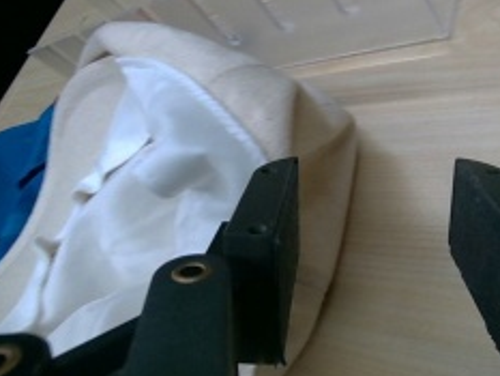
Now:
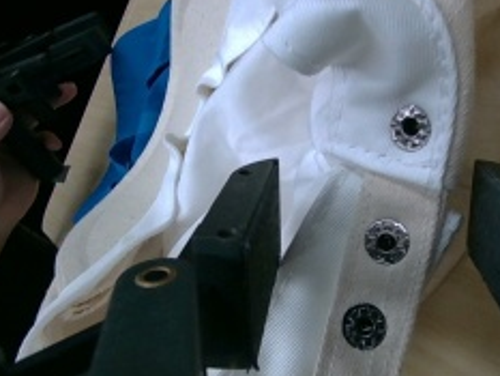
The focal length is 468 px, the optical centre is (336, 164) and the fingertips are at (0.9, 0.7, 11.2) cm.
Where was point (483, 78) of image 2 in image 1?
[320, 195]
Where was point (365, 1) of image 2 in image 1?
[212, 146]
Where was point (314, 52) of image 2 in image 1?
[172, 182]
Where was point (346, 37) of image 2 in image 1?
[202, 167]
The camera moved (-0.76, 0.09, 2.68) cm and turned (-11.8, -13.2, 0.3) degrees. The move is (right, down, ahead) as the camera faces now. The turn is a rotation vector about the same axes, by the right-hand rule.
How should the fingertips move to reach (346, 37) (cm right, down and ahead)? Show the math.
Match in image 1: (202, 167)
Lens distortion: small
Without the rotation = (202, 167) rotated by (11.8, 13.2, -0.3) degrees = (312, 71)
Shift in x = 312 - 346 = -34 px
Pixels from centre = 312 - 336 = -24 px
Depth = (focal length * move right - pixels from centre * move ahead) / shift = (468 * (-0.76) - (-24) * 2.68) / (-34) = (-355.68 - (-64.32)) / (-34) = -291.36 / (-34) = 8.6 cm
Right of the camera = (x - centre x) * depth / focal length = (346 - 336) * 8.6 / 468 = 0.2 cm
Down from the camera = (y - centre y) * depth / focal length = (37 - 164) * 8.6 / 468 = -2.3 cm
From the fingertips = (right, down, depth) - fingertips = (0.2, -2.3, 8.6) - (0.9, 0.7, 11.2) = (-0.7, -3.0, -2.6) cm
Between the fingers? no
